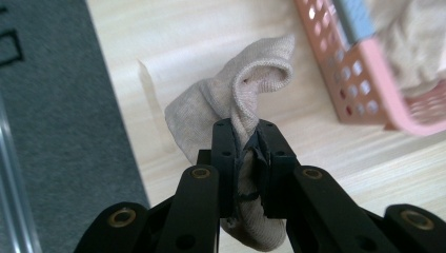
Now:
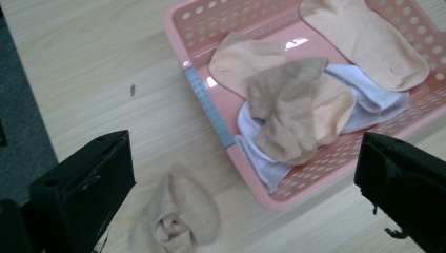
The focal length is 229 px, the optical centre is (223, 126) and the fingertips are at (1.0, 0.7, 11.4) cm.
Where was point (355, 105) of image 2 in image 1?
out of view
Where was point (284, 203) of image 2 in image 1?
[427, 129]
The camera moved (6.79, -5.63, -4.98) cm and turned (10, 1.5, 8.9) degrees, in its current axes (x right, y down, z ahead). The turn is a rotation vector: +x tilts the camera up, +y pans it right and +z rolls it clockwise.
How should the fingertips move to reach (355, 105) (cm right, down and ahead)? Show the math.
Match in image 1: out of view, so can't triangulate
Depth ≈ 27.7 cm
Right of the camera = (x - centre x) · depth / focal length = (355 - 223) · 27.7 / 229 = 16.0 cm
Down from the camera = (y - centre y) · depth / focal length = (105 - 126) · 27.7 / 229 = -2.5 cm
Offset = (right, down, depth) - fingertips = (16.0, -2.5, 27.7) - (1.0, 0.7, 11.4) = (15.0, -3.2, 16.3) cm
Between the fingers? no
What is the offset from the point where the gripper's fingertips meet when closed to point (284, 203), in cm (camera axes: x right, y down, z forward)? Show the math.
Match in image 1: (427, 129)
Lens distortion: small
With the camera's turn undone = (427, 129) rotated by (-10, -1.5, -8.9) degrees = (419, 138)
Disparity in x = 419 - 284 = 135 px
Pixels from centre = 419 - 223 = 196 px
Depth = (focal length · move right - pixels from centre · move ahead) / disparity = (229 · 6.79 - 196 · (-4.98)) / 135 = (1554.91 - (-976.08)) / 135 = 2530.99 / 135 = 18.7 cm
Right of the camera = (x - centre x) · depth / focal length = (284 - 223) · 18.7 / 229 = 5.0 cm
Down from the camera = (y - centre y) · depth / focal length = (203 - 126) · 18.7 / 229 = 6.3 cm
Offset = (right, down, depth) - fingertips = (5.0, 6.3, 18.7) - (1.0, 0.7, 11.4) = (4.0, 5.6, 7.3) cm
Between the fingers? no
